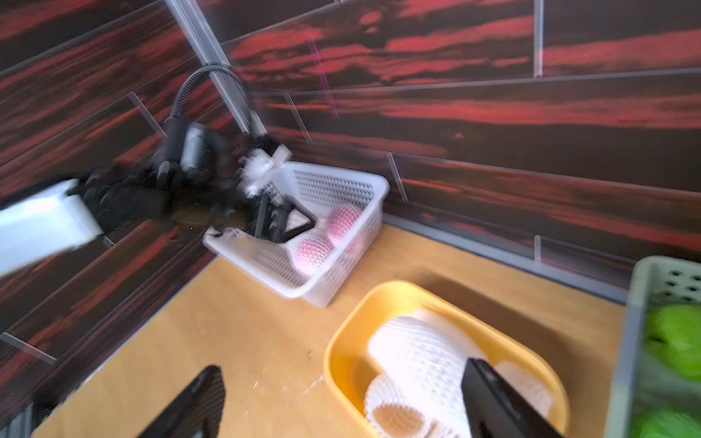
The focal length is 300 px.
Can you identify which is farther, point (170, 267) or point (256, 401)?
point (170, 267)

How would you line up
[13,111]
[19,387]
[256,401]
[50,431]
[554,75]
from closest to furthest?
[554,75] → [256,401] → [13,111] → [50,431] → [19,387]

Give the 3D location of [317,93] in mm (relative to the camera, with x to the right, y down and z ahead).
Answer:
(-61, -215, 537)

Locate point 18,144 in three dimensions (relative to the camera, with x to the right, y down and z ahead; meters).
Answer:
(-0.614, -0.129, 0.518)

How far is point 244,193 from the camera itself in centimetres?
41.7

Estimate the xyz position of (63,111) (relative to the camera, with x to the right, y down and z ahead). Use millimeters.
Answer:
(-563, -196, 551)

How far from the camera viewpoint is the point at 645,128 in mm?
272

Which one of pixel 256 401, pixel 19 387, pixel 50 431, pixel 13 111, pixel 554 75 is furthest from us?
pixel 19 387

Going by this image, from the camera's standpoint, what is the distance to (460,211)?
0.502 metres

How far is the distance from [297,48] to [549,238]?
1.550ft

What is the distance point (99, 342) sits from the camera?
2.266 feet

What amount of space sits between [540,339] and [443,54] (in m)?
0.345

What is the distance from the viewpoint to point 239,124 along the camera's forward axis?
80.3 centimetres

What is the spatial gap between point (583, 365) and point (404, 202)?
0.337 meters

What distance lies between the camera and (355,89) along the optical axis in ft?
1.531

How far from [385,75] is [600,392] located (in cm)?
42.5

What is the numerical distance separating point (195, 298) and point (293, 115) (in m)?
0.451

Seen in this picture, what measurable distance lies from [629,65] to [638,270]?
7.73 inches

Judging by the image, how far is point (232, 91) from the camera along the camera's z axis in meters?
0.745

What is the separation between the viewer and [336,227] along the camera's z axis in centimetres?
55.3

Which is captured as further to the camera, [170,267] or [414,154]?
[170,267]

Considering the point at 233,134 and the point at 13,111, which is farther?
the point at 233,134

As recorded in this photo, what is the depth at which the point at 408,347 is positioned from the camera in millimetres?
318
